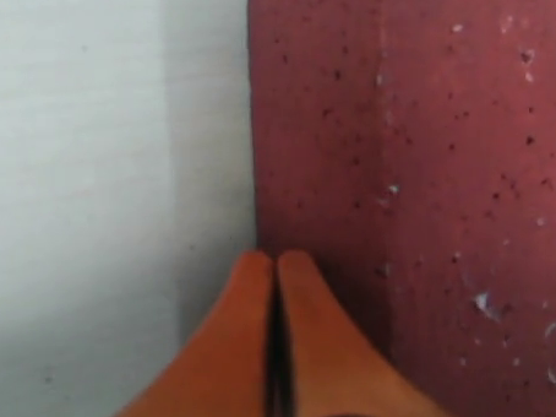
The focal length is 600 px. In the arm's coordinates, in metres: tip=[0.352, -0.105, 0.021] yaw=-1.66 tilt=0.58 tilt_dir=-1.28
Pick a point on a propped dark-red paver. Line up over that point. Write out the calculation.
Propped dark-red paver: pixel (457, 87)
Where the gripper would land: (217, 259)
Error right in the image ≈ 0.020 m
Error up in the image ≈ 0.043 m
Image right, in the arm's axes = (cos(yaw), sin(yaw)) = (cos(-1.66), sin(-1.66)) = (-0.089, -0.996)
Image up, in the arm's axes = (-sin(yaw), cos(yaw)) = (0.996, -0.089)
Move = error right × image right + error up × image up = 0.020 × (-0.089, -0.996) + 0.043 × (0.996, -0.089) = (0.041, -0.024) m
New position = tip + move = (0.352, -0.105) + (0.041, -0.024) = (0.393, -0.129) m
Length of the move = √(0.041² + (-0.024)²) = 0.048 m
Lined up already (within 0.02 m)? 0.048 ≥ 0.02, so no
